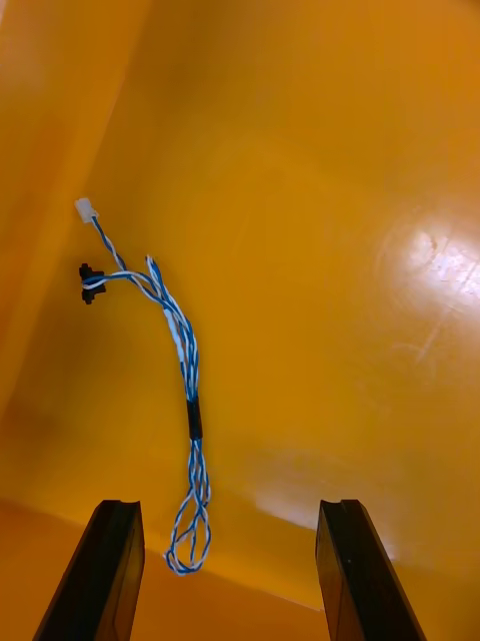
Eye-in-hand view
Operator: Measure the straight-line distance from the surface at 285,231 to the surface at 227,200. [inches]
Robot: 1.0 in
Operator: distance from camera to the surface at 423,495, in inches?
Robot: 7.4 in
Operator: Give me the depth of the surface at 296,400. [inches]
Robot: 6.9 in
